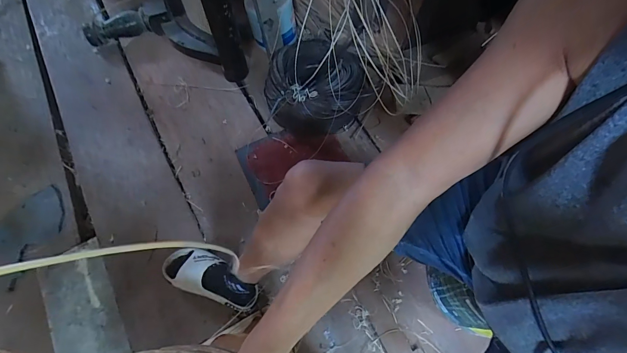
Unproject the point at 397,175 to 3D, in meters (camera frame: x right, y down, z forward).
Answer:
(0.082, -0.001, 0.318)

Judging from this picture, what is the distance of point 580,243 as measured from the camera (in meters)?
0.272

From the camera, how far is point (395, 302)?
831 mm

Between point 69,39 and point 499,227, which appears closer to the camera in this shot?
point 499,227

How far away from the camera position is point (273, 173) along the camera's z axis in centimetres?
97.7

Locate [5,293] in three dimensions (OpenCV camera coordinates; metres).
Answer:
(-0.773, 0.295, 0.821)

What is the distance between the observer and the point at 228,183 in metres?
0.959

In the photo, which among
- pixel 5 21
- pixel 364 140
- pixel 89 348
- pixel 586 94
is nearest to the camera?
pixel 586 94

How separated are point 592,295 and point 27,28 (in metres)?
1.762

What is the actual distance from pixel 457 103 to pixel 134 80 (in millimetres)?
1150

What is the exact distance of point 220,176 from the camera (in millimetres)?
968

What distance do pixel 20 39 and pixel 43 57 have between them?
15.3cm

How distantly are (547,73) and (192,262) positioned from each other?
79.7 centimetres

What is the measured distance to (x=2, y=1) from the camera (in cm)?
128.9

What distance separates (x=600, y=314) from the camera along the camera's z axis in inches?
10.77

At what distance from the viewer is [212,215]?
93.1 centimetres

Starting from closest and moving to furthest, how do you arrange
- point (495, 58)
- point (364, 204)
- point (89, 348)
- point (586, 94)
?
point (586, 94) → point (495, 58) → point (364, 204) → point (89, 348)

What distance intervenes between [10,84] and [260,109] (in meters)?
0.860

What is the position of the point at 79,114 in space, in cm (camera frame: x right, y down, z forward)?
(-75.8, -20.1, 105.9)

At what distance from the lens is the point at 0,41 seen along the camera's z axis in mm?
1212

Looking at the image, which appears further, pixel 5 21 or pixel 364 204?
pixel 5 21

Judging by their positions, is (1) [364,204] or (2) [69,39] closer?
(1) [364,204]

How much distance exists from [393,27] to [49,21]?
1280 mm
